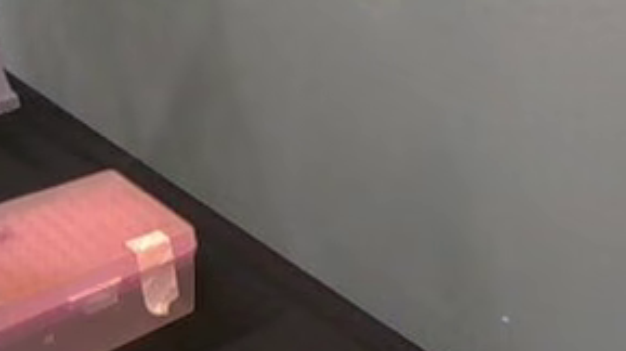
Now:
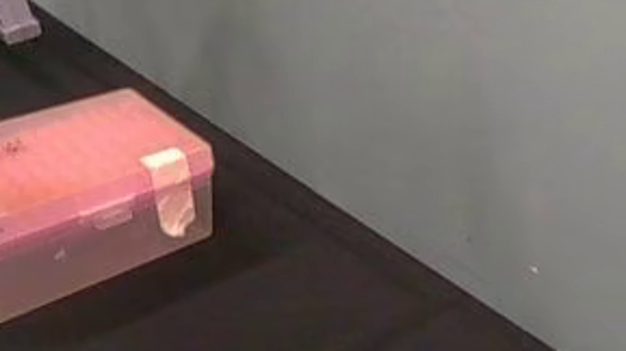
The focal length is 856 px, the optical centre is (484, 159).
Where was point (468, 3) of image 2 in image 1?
[437, 63]
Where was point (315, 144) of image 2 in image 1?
[287, 197]
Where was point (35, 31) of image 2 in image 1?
[14, 104]
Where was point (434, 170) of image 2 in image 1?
[405, 223]
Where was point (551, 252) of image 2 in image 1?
[521, 303]
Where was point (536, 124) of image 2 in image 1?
[504, 180]
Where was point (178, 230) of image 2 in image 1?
[162, 309]
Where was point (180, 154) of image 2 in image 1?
[164, 237]
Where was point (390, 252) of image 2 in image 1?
[367, 323]
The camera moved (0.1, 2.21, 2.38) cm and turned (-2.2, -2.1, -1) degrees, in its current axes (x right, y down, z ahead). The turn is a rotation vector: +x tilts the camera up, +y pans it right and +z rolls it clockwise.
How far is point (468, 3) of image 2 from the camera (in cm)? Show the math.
Match in image 1: (437, 63)
Lens distortion: small
Corrected for the turn = (437, 63) rotated by (2.2, 2.1, 1) degrees = (470, 29)
Shift in y = 29 - 3 = 26 px
Pixels from centre = 29 - 159 = -130 px
Depth = (focal length * move down - pixels from centre * move ahead) / shift = (856 * 2.21 - (-130) * 2.38) / 26 = (1891.76 - (-309.4)) / 26 = 2201.16 / 26 = 84.7 cm
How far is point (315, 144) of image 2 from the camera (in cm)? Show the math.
Match in image 1: (287, 197)
Lens distortion: small
Corrected for the turn = (287, 197) rotated by (2.2, 2.1, 1) degrees = (320, 161)
Shift in y = 161 - 144 = 17 px
Pixels from centre = 161 - 159 = 2 px
Depth = (focal length * move down - pixels from centre * move ahead) / shift = (856 * 2.21 - 2 * 2.38) / 17 = (1891.76 - 4.76) / 17 = 1887 / 17 = 111.0 cm
